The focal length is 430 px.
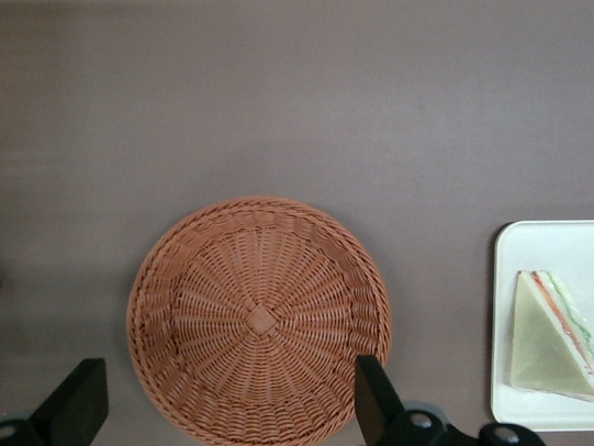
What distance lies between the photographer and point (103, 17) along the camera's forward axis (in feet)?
1.63

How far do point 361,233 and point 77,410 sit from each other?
431 mm

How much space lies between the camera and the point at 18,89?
1.636 ft

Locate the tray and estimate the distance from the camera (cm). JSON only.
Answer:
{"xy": [548, 410], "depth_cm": 54.9}

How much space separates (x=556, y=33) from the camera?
0.52m

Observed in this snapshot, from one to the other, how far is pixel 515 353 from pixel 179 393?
16.23 inches

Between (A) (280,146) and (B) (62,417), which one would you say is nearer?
(B) (62,417)

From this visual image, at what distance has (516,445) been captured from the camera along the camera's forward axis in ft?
0.31

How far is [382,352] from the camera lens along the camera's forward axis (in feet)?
1.57

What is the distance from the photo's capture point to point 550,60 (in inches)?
20.39

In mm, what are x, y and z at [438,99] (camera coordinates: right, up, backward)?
(171, 150, -516)

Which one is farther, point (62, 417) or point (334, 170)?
point (334, 170)

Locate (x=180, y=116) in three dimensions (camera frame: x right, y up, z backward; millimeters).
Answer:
(-140, 128, -507)

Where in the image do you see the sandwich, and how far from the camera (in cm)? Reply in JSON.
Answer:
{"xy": [561, 333], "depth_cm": 49.8}

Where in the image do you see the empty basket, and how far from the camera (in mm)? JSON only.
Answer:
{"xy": [259, 322], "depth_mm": 513}

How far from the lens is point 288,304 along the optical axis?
51.3 centimetres

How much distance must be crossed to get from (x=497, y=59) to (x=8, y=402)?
738 mm

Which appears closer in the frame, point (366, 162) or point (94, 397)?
point (94, 397)

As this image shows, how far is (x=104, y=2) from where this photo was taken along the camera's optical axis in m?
0.49

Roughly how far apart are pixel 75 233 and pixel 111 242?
46 millimetres
